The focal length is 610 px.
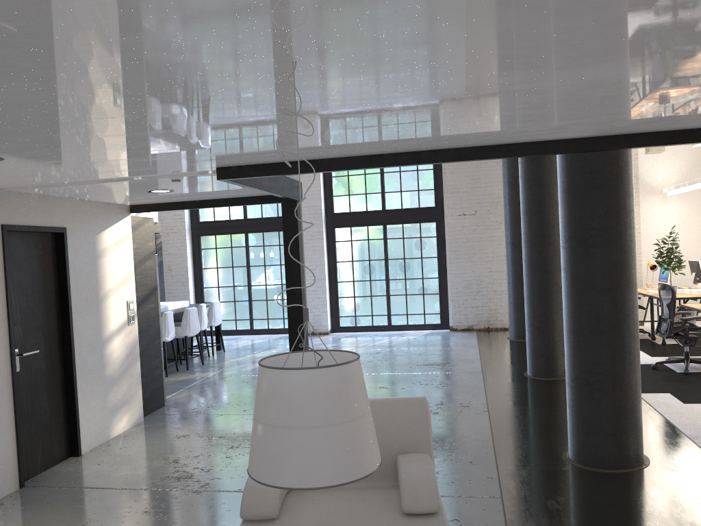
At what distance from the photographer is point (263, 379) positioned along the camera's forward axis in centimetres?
187

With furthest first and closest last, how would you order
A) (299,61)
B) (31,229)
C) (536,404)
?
(536,404) > (31,229) > (299,61)

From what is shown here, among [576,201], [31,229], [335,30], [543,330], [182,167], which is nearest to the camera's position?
[335,30]

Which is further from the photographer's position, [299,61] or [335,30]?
[299,61]

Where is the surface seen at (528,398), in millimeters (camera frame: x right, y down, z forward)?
(1923, 1357, 6547)

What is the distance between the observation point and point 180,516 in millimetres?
3978

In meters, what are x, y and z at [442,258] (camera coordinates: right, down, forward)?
(1.87, -0.28, 12.33)

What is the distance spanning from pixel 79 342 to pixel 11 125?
327 centimetres

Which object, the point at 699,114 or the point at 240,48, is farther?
the point at 699,114

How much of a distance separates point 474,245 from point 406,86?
9907 mm

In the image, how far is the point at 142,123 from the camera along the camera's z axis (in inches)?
105

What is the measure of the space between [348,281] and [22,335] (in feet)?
27.3

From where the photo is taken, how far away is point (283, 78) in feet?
6.90

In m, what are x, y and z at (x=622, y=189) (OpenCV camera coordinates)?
(1.94, -0.59, 4.33)

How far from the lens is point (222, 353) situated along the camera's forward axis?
35.5ft

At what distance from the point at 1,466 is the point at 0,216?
1.86 meters

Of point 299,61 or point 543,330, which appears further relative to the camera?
point 543,330

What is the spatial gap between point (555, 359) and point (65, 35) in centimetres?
686

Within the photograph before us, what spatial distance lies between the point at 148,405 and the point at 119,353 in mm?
921

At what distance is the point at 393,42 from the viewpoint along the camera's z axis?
5.91 ft

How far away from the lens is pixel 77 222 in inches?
216

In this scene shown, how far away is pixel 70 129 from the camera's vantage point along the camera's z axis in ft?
8.89

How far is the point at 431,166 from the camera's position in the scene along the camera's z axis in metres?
12.4
